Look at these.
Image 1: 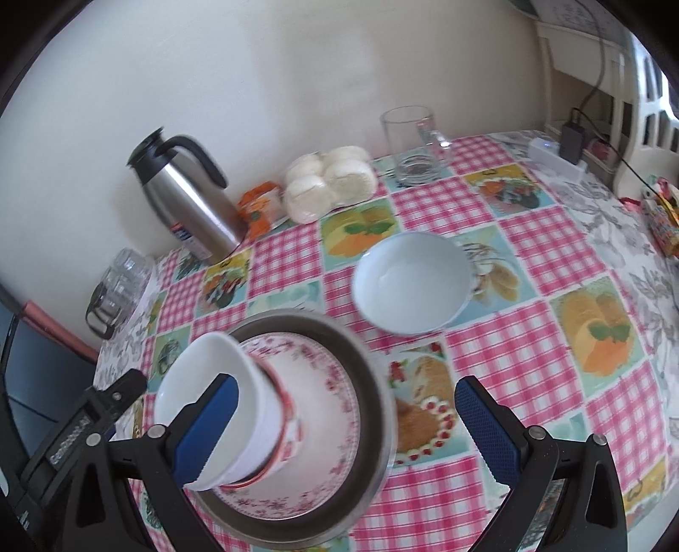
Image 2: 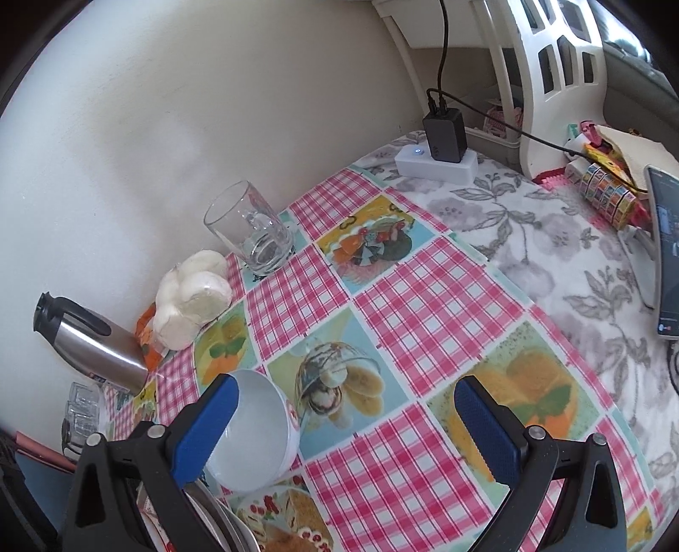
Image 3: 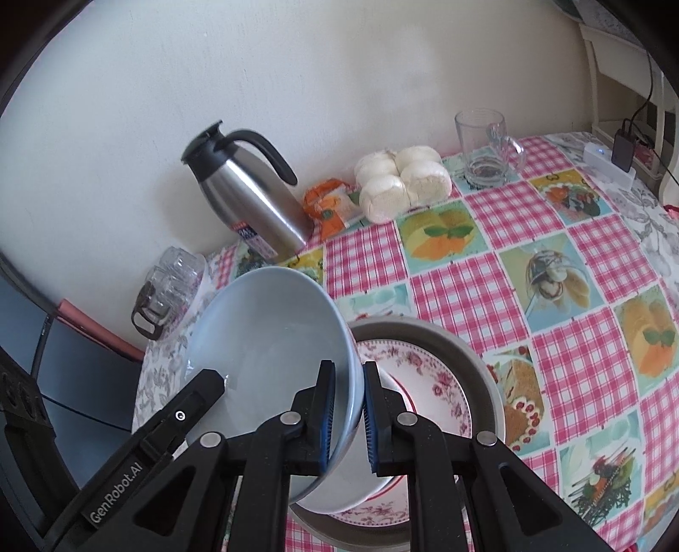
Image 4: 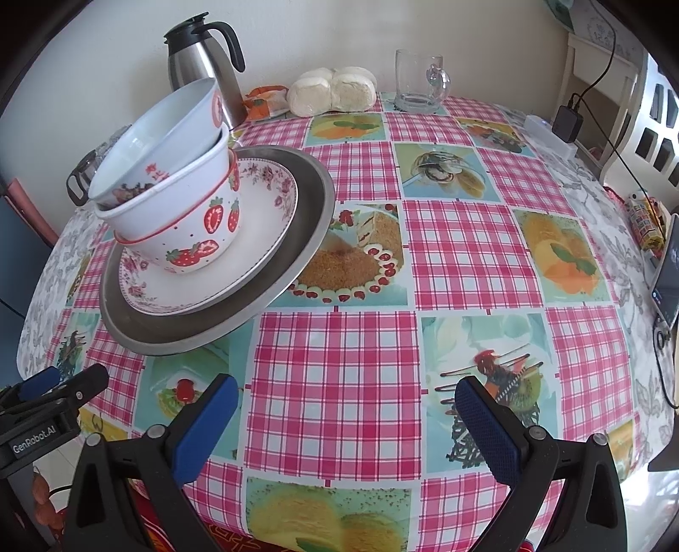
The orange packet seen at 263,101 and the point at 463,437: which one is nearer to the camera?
The point at 463,437
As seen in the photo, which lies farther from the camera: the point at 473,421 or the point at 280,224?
The point at 280,224
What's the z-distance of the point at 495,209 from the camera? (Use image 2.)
Roughly 26 cm
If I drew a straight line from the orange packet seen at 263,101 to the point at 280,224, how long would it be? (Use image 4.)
Roughly 36 cm
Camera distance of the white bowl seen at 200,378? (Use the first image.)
Roughly 18 cm
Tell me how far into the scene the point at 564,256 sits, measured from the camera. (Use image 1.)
Roughly 24 cm
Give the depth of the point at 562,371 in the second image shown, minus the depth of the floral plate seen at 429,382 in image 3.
-8 cm
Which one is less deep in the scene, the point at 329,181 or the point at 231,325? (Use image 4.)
The point at 231,325
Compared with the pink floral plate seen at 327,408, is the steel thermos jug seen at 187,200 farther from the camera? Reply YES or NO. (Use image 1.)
YES
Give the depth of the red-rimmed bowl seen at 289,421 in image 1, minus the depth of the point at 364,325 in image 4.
-3 cm
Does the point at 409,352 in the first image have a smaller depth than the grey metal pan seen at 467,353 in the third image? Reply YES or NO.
NO
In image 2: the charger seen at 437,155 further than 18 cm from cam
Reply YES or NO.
YES
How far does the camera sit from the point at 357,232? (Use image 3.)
Roughly 43 cm
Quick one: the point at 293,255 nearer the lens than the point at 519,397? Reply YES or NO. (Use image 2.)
NO
